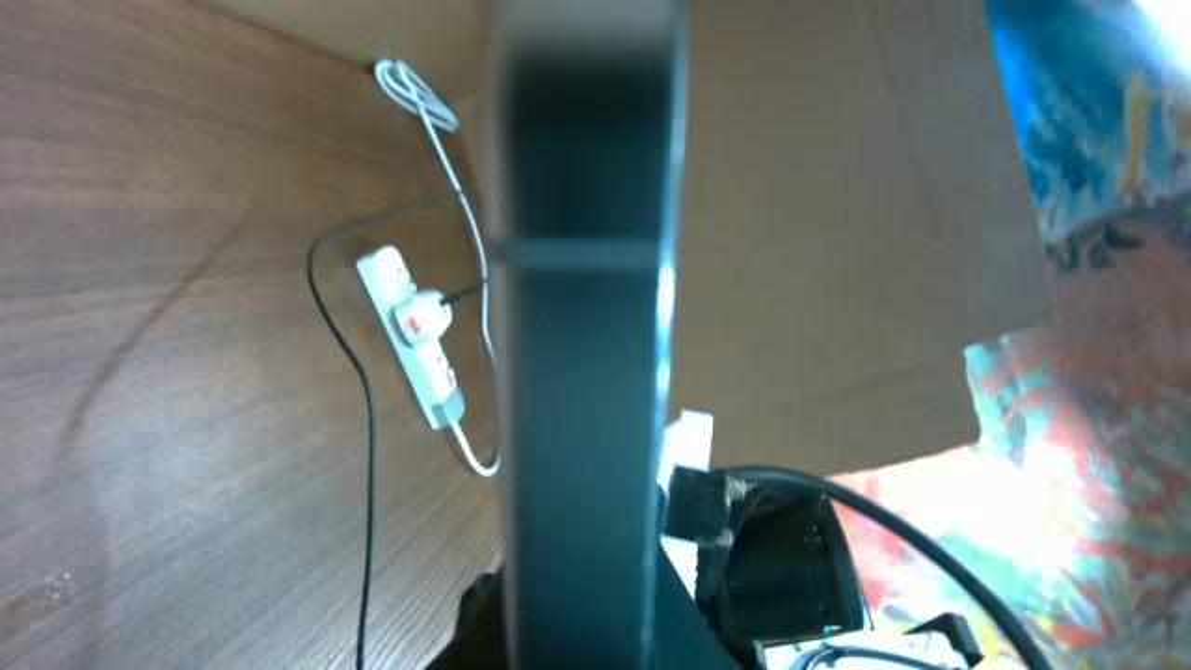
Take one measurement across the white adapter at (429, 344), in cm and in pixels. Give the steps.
Actual size ≈ 20.5 cm
Edge pixels: (385, 248), (462, 415)
Size in the image = √((462 - 385)² + (415 - 248)²) = 184 px
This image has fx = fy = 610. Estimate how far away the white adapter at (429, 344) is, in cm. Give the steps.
Distance = focal length · actual size / size in the image = 610 · 20.5 / 184 = 68.0 cm
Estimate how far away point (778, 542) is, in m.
0.25
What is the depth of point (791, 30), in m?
0.88
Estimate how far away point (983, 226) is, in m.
0.89
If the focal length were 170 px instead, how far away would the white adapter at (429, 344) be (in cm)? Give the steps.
Distance = focal length · actual size / size in the image = 170 · 20.5 / 184 = 18.9 cm
